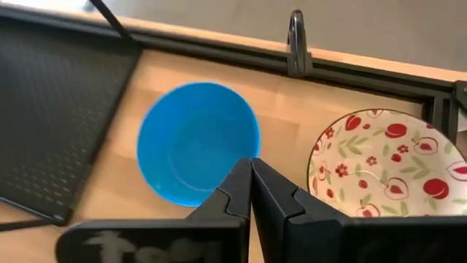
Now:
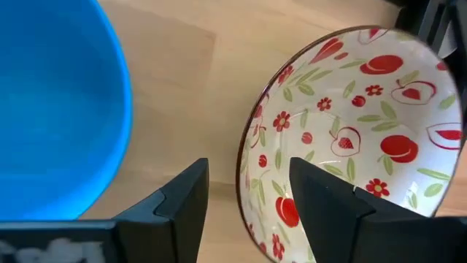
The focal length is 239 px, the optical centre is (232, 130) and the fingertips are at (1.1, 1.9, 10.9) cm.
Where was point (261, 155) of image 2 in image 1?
[328, 189]
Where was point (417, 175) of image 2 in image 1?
[455, 206]
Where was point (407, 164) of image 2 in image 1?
[445, 198]
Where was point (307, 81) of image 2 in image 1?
[354, 144]
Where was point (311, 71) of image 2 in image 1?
[353, 138]
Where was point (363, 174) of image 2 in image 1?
[416, 212]
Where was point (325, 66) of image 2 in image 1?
[361, 134]
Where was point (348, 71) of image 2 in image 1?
[379, 138]
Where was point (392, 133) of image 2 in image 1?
[428, 178]
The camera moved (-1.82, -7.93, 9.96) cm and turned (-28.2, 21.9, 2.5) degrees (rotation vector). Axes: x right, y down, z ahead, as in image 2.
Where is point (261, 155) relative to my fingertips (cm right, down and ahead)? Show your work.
Match in image 1: (328, 189)
Lens distortion: small
Without the rotation = (328, 189) rotated by (28.2, -21.9, -2.5) degrees = (230, 66)
Disparity in y = 66 - 155 = -89 px
Pixels from centre = 66 - 130 = -64 px
Depth = (focal length * move down - pixels from centre * move ahead) / disparity = (239 * (-7.93) - (-64) * 9.96) / (-89) = (-1895.27 - (-637.44)) / (-89) = -1257.83 / (-89) = 14.1 cm
Right of the camera = (x - centre x) * depth / focal length = (261 - 232) * 14.1 / 239 = 1.7 cm
Down from the camera = (y - centre y) * depth / focal length = (155 - 130) * 14.1 / 239 = 1.5 cm
From the fingertips = (right, down, depth) - fingertips = (1.7, 1.5, 14.1) - (1.1, 1.9, 10.9) = (0.6, -0.4, 3.2) cm
Between the fingers? no
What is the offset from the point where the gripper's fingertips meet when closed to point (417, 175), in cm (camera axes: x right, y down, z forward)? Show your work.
Match in image 1: (455, 206)
Lens distortion: small
Without the rotation = (455, 206) rotated by (28.2, -21.9, -2.5) degrees = (322, 75)
Disparity in y = 75 - 175 = -100 px
Pixels from centre = 75 - 130 = -55 px
Depth = (focal length * move down - pixels from centre * move ahead) / disparity = (239 * (-7.93) - (-55) * 9.96) / (-100) = (-1895.27 - (-547.8)) / (-100) = -1347.47 / (-100) = 13.5 cm
Right of the camera ≈ 10.7 cm
Down from the camera ≈ 2.6 cm
From the fingertips = (right, down, depth) - fingertips = (10.7, 2.6, 13.5) - (1.1, 1.9, 10.9) = (9.6, 0.7, 2.6) cm
Between the fingers? no
